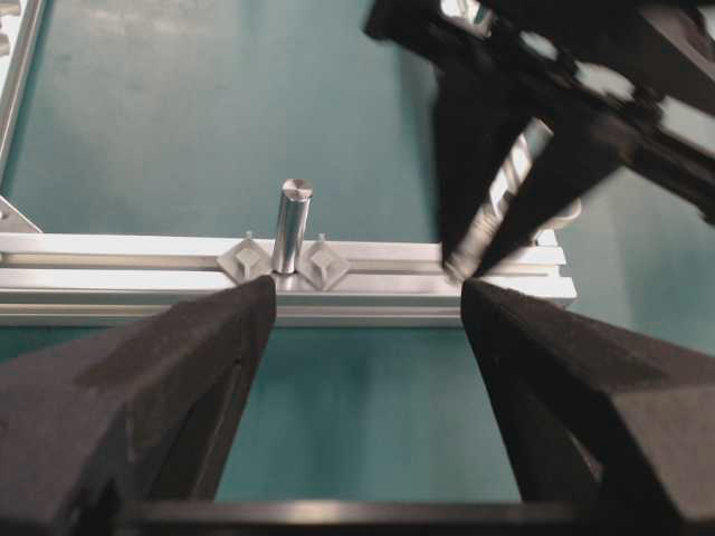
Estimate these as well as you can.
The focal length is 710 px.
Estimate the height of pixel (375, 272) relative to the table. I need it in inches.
approximately 0.9 in

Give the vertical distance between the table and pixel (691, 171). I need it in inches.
approximately 6.0 in

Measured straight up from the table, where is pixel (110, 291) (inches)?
approximately 1.0 in

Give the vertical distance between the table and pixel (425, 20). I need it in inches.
approximately 6.0 in

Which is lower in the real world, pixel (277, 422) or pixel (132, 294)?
pixel (277, 422)

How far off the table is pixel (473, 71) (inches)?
approximately 5.8 in

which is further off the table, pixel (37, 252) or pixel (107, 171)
pixel (37, 252)

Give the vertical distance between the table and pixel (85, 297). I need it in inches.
approximately 0.8 in

